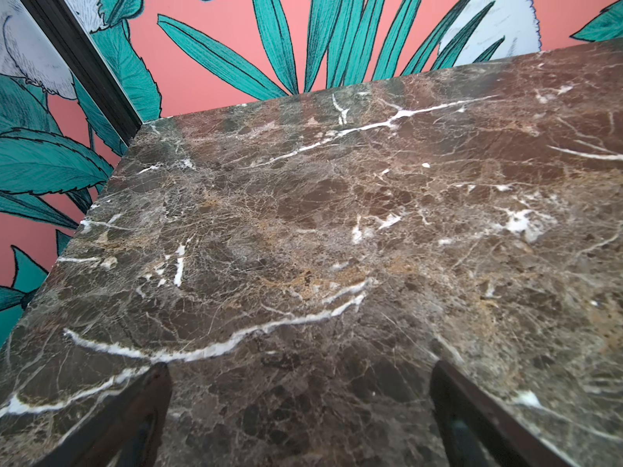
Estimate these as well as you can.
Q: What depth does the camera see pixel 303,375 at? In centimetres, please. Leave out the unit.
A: 15.8
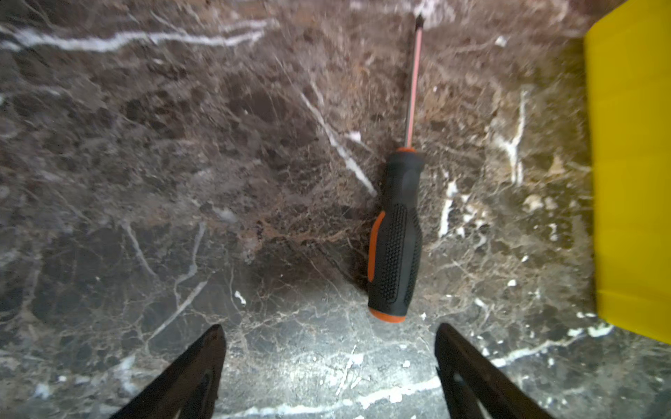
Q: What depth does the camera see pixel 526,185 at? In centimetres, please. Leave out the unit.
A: 18.0
